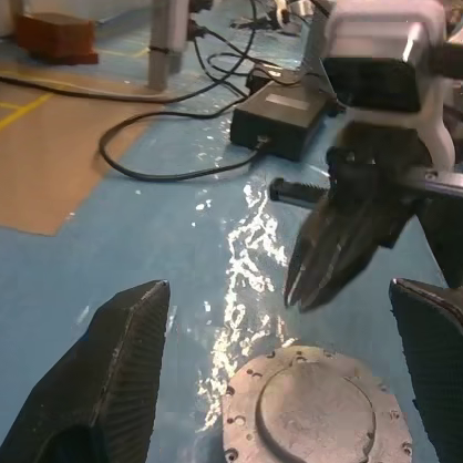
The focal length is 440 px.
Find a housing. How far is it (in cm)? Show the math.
Position in the image: (318, 439)
Opposite edges: (223, 430), (408, 430)
Size in the image = 408 - 223 = 185 px
Physical size ≈ 8.7 cm
Distance = focal length * physical size / size in the image = 440 * 8.7 / 185 = 20.7 cm
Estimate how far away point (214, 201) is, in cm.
44.5
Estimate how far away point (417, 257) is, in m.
0.416
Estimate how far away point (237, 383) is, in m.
0.225
